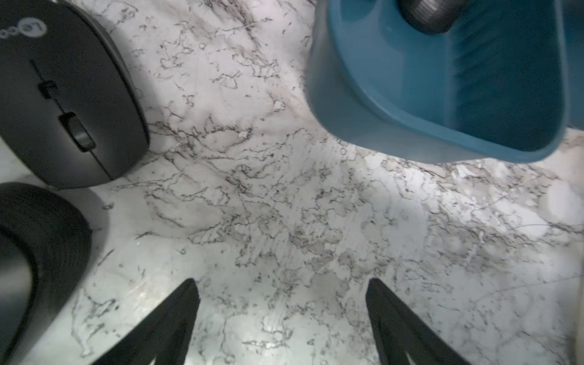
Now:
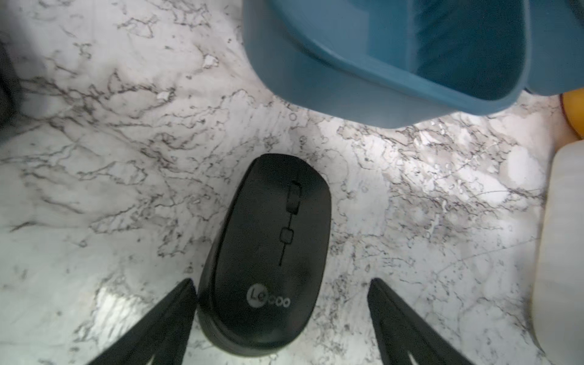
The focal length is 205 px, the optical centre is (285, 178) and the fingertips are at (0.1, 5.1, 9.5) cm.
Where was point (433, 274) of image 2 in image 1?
[471, 303]
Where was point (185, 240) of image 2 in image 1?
[256, 254]
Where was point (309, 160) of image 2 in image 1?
[356, 189]
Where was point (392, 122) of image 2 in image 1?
[431, 160]
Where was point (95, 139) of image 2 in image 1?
[194, 169]
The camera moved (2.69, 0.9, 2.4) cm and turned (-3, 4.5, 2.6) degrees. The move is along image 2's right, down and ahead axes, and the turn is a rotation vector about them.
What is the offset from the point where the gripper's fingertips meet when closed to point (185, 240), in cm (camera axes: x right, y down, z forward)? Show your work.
Same point in image 1: (256, 254)
Lens distortion: small
Corrected for the turn = (256, 254) rotated by (3, -4.5, -2.6) degrees = (243, 245)
Disparity in x = 243 - 185 = 58 px
Pixels from centre = 243 - 285 = -42 px
Depth = (focal length · move right - pixels from centre · move ahead) / disparity = (205 · 2.69 - (-42) · 2.4) / 58 = (551.45 - (-100.8)) / 58 = 652.25 / 58 = 11.2 cm
Right of the camera ≈ -5.5 cm
Down from the camera ≈ 3.2 cm
From the fingertips = (right, down, depth) - fingertips = (-5.5, 3.2, 11.2) - (0.1, 5.1, 9.5) = (-5.6, -1.9, 1.7) cm
If I closed now, would that point be between the fingertips? no
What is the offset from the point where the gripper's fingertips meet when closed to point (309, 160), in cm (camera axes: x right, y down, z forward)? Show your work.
Same point in image 1: (356, 189)
Lens distortion: small
Corrected for the turn = (356, 189) rotated by (3, -4.5, -2.6) degrees = (339, 175)
Disparity in x = 339 - 309 = 30 px
Pixels from centre = 339 - 285 = 54 px
Depth = (focal length · move right - pixels from centre · move ahead) / disparity = (205 · 2.69 - 54 · 2.4) / 30 = (551.45 - 129.6) / 30 = 421.85 / 30 = 14.1 cm
Right of the camera = (x - centre x) · depth / focal length = (309 - 285) · 14.1 / 205 = 1.7 cm
Down from the camera = (y - centre y) · depth / focal length = (160 - 178) · 14.1 / 205 = -1.2 cm
From the fingertips = (right, down, depth) - fingertips = (1.7, -1.2, 14.1) - (0.1, 5.1, 9.5) = (1.6, -6.3, 4.6) cm
If I closed now, would that point be between the fingertips? no
